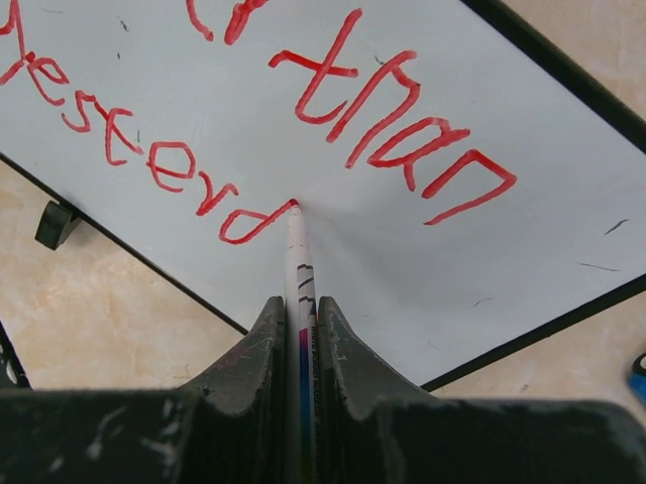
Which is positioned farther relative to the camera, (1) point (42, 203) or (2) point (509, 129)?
(1) point (42, 203)

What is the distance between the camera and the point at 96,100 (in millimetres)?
192

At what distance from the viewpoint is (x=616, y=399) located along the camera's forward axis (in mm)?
326

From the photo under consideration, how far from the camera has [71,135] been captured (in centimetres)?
21.4

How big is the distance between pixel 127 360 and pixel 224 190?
15.1cm

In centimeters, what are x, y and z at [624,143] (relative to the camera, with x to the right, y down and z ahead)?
(8.6, -2.8, 12.5)

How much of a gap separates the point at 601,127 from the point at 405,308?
105 mm

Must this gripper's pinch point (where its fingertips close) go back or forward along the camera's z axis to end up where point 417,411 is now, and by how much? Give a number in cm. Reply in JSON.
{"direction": "back", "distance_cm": 11.5}

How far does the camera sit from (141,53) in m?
0.168

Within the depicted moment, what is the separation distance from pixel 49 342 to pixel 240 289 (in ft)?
0.448

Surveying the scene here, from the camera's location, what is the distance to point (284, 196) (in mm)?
184

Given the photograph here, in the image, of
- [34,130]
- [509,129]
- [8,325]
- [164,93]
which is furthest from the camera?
[8,325]

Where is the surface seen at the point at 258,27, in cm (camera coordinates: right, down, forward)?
(-2.1, -7.1, 14.4)

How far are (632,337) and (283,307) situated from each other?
32.3cm

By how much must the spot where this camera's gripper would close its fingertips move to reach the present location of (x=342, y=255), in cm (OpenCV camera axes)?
(1.4, -1.6, 4.3)

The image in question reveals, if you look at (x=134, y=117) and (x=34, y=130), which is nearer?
(x=134, y=117)

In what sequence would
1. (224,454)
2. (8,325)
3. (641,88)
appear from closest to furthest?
(224,454) < (8,325) < (641,88)

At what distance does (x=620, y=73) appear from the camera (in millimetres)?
331

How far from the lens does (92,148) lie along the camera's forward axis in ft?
0.702

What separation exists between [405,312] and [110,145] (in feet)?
0.525

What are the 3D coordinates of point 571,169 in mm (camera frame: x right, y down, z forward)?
(77, -22, 134)

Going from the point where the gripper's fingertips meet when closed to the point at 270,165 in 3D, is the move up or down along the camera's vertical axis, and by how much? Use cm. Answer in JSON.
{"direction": "up", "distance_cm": 5.2}

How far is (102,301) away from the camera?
27.5 cm

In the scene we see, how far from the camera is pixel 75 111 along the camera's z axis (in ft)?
0.662

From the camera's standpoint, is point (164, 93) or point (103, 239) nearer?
point (164, 93)

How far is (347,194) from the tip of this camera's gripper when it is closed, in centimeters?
4.9

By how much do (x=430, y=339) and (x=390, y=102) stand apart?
113 mm
